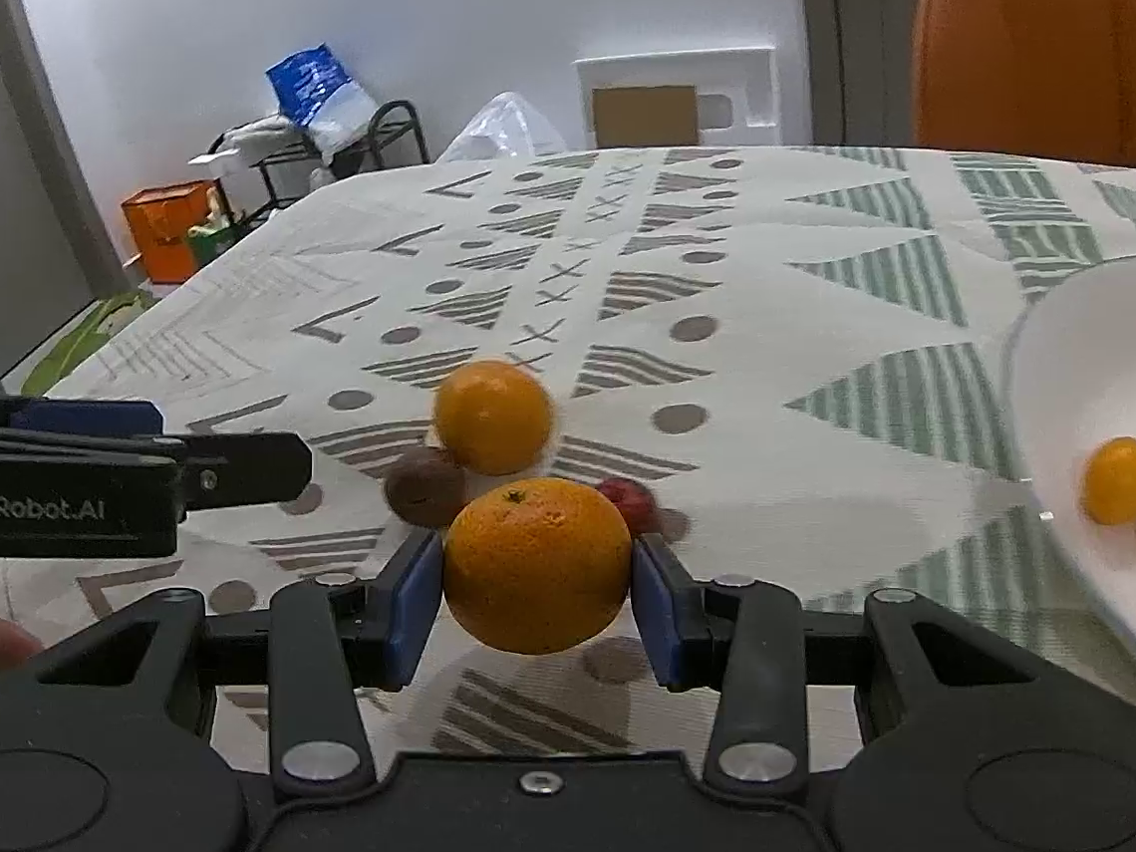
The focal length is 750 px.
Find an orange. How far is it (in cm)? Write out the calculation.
Location: (538, 554)
Opposite edges: (534, 654), (540, 479)
Apparent size = √((540 - 534)² + (654 - 479)²) = 175 px
True size ≈ 3.3 cm
Depth = focal length × true size / apparent size = 750 × 3.3 / 175 = 14.1 cm
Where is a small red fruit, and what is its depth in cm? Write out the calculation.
Location: (638, 491)
Opposite edges: (614, 478), (656, 531)
Apparent size = √((656 - 614)² + (531 - 478)²) = 68 px
True size ≈ 1.9 cm
Depth = focal length × true size / apparent size = 750 × 1.9 / 68 = 21.0 cm
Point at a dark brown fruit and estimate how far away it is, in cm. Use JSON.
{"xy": [422, 486], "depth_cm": 22.2}
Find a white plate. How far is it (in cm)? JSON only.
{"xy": [1092, 352], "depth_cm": 19.2}
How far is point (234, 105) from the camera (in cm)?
206.5
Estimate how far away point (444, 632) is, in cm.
19.4
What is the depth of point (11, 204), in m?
2.144
